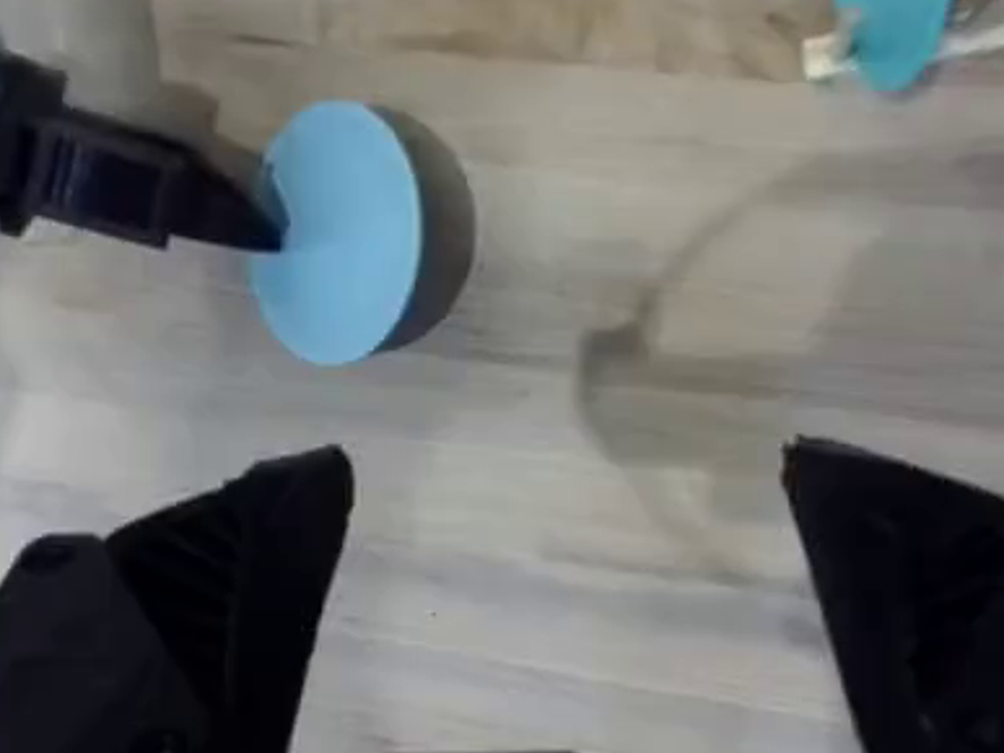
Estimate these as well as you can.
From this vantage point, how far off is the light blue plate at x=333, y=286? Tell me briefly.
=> Around 41 centimetres.
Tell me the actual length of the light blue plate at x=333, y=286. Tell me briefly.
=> Roughly 11 centimetres at its longest.
